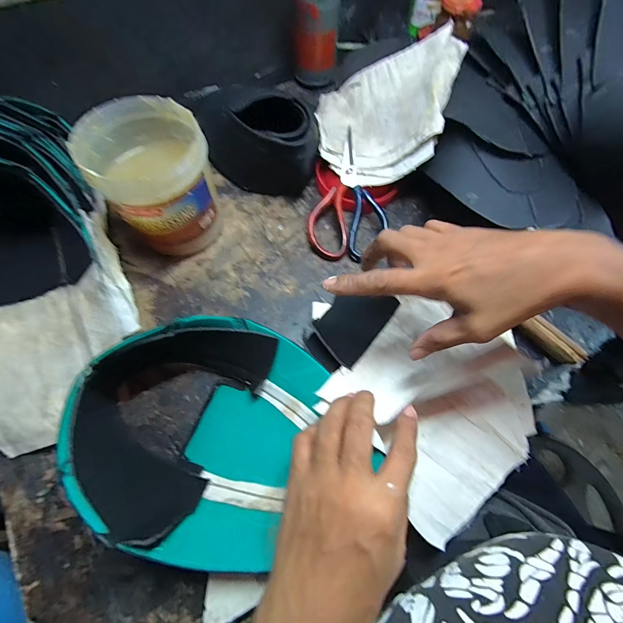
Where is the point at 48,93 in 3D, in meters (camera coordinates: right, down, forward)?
(-0.364, -0.301, 0.417)

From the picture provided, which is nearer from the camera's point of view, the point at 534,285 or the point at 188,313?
the point at 534,285

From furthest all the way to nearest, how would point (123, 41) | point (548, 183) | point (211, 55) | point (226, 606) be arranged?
1. point (211, 55)
2. point (123, 41)
3. point (548, 183)
4. point (226, 606)

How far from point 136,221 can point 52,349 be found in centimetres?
15.4

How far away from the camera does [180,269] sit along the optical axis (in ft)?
1.26

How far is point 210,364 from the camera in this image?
12.75 inches

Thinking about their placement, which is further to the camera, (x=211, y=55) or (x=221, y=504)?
(x=211, y=55)

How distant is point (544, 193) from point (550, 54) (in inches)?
5.81

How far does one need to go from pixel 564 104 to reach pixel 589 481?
3.794 ft

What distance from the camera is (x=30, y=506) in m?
0.27

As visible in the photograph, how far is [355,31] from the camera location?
551 millimetres

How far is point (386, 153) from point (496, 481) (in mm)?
399

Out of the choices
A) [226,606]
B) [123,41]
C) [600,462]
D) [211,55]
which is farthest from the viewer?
[600,462]

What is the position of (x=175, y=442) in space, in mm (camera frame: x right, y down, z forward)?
(-135, 130, 299)

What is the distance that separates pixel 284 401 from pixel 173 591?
0.18 metres

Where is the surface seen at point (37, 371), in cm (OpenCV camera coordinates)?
(-26.9, 5.9, 29.6)

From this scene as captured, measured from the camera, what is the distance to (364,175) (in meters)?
0.41

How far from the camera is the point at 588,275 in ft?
0.59

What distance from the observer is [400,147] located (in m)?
0.40

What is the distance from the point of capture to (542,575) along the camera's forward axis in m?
0.17

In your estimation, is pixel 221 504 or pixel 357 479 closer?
pixel 357 479

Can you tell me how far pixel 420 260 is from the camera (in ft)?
0.74

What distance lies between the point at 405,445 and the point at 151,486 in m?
0.21
